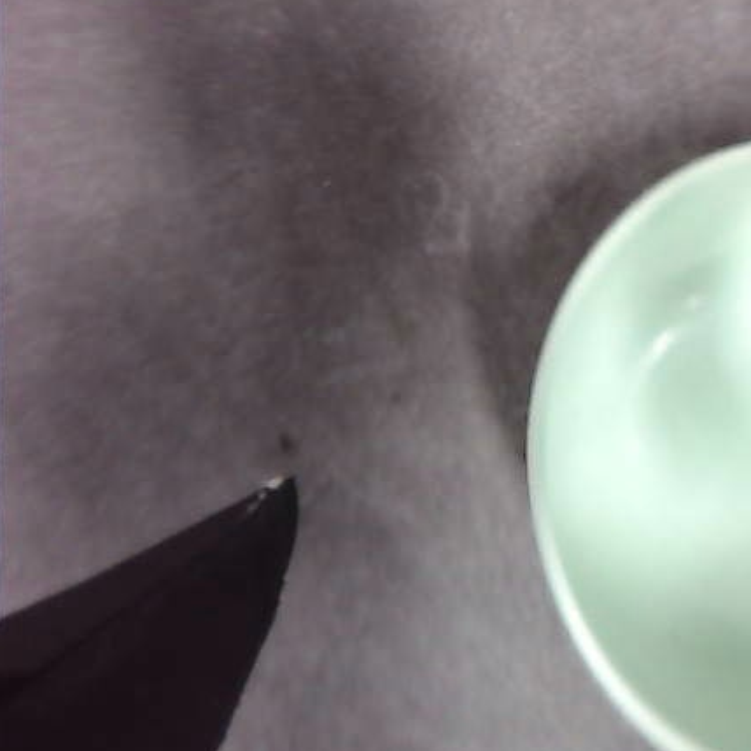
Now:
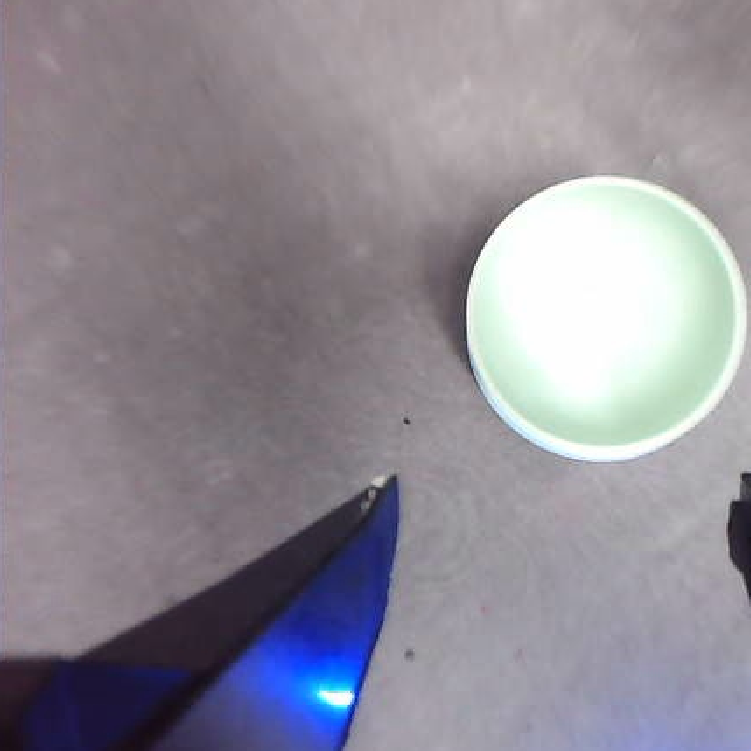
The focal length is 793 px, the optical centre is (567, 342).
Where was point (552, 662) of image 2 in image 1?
out of view
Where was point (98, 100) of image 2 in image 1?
out of view
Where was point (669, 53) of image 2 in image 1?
out of view
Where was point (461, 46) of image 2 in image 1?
out of view
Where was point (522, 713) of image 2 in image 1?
out of view
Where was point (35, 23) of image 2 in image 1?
out of view
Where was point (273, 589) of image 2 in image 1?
on the gripper
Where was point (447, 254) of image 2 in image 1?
out of view
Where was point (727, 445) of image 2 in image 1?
out of view
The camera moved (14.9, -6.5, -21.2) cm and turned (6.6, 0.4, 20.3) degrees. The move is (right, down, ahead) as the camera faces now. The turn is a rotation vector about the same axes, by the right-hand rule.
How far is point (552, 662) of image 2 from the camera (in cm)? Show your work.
Match in image 1: out of view, so can't triangulate
Estimated depth ~ 42.6 cm
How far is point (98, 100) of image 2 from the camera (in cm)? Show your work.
Match in image 1: out of view, so can't triangulate
Estimated depth ~ 48.3 cm
